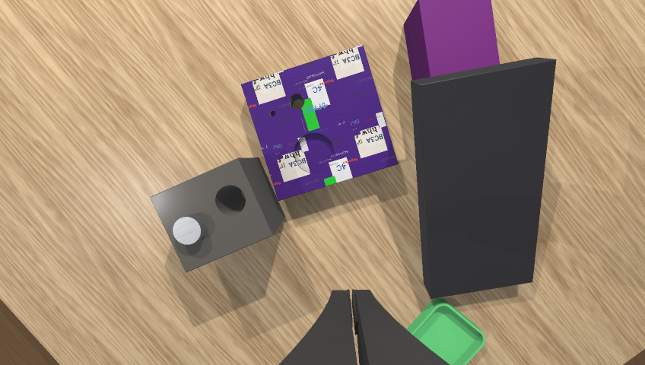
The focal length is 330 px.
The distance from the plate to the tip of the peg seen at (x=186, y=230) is 1.1cm.
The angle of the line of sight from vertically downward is 5°.
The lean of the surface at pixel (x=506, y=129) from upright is 70°.
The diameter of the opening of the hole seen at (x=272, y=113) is 0.5cm.
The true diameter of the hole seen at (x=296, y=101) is 1.3cm.
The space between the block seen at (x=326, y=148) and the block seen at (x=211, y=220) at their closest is 0.5cm.
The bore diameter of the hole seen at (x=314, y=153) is 3.6cm.
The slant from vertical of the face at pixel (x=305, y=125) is 90°.
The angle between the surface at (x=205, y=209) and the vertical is 90°.
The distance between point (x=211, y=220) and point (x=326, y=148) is 11.6cm.
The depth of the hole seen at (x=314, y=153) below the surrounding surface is 0.6cm.
